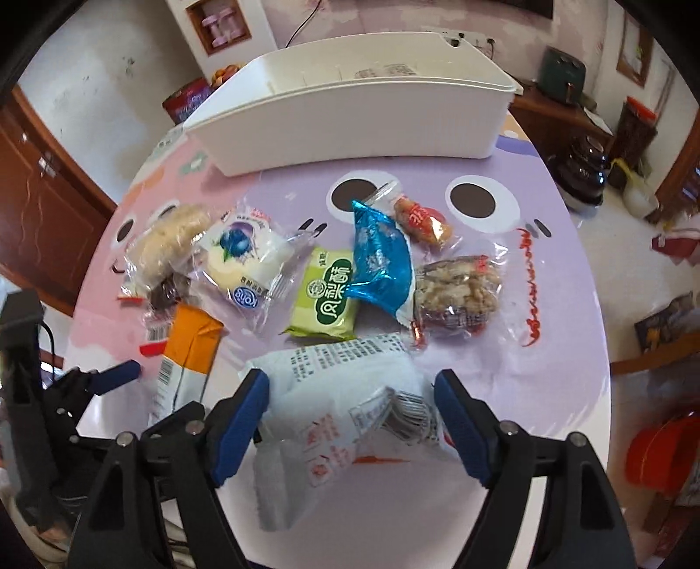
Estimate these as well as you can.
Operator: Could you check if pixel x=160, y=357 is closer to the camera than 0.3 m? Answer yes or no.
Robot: Yes.
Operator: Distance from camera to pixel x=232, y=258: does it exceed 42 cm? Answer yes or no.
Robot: No.
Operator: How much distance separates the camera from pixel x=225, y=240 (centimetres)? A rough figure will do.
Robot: 18 cm.
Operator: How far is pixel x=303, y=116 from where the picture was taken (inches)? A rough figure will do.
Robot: 7 in.
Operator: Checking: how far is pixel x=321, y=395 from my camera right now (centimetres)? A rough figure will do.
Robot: 10 cm.
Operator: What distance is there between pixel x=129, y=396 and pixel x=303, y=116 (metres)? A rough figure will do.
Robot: 0.31 m.
